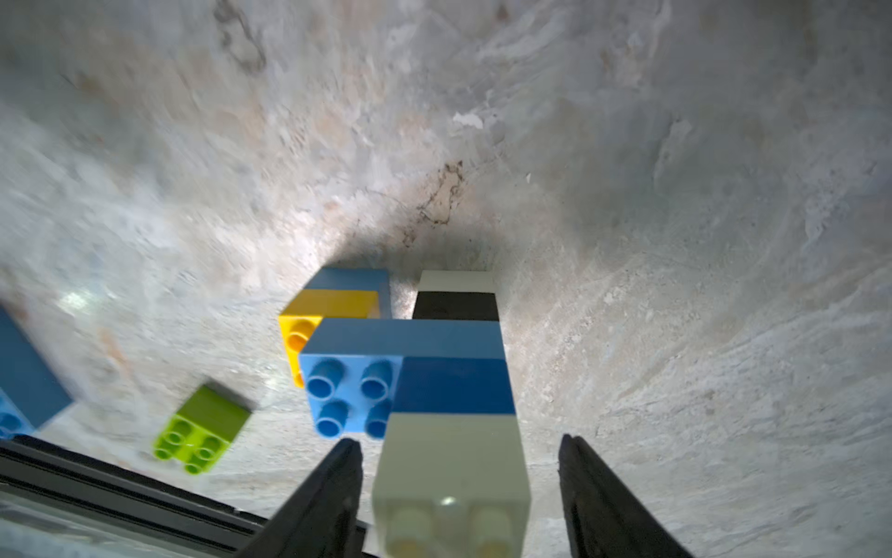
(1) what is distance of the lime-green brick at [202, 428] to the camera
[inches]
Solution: ~6.5 inches.
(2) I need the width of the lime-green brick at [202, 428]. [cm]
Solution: ~3.1 centimeters.
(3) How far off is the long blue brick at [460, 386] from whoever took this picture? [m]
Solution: ~0.087 meters.
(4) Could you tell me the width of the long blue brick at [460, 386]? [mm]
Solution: ~16 millimeters.
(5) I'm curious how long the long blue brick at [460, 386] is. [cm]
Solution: ~3.1 centimeters.
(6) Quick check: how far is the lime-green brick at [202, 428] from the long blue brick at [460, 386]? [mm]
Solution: ~164 millimeters.
